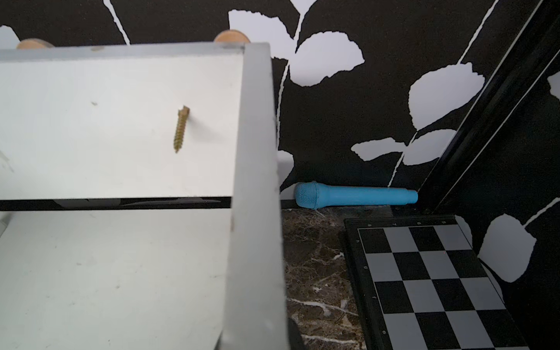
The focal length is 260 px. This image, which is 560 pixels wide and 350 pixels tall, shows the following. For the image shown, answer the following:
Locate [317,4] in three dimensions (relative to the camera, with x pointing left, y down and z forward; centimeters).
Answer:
(-3.9, -17.3, 29.2)

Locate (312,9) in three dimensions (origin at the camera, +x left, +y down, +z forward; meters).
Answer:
(-0.034, -0.170, 0.295)

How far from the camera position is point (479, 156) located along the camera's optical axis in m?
0.440

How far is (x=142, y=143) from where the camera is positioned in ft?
0.431

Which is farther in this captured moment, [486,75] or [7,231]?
[486,75]

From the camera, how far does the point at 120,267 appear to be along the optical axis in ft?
0.524

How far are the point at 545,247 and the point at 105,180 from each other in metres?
0.478

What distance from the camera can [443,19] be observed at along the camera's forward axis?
0.319 m

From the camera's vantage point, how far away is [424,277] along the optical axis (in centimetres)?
38.3

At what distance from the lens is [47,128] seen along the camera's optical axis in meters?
0.122

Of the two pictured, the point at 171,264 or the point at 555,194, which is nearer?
the point at 171,264

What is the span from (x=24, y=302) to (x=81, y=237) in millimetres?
45

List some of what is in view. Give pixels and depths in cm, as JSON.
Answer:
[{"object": "screw", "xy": [182, 130], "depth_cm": 11.6}, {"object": "blue toy microphone", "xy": [355, 197], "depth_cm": 49.9}, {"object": "checkered board", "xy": [452, 303], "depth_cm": 36.4}]

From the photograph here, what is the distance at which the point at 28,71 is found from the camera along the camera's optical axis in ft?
0.341

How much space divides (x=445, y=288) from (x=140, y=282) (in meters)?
0.390

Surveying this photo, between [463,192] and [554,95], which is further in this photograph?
[463,192]

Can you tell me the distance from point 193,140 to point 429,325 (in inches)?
14.55

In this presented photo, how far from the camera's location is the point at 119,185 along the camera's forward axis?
0.500 feet
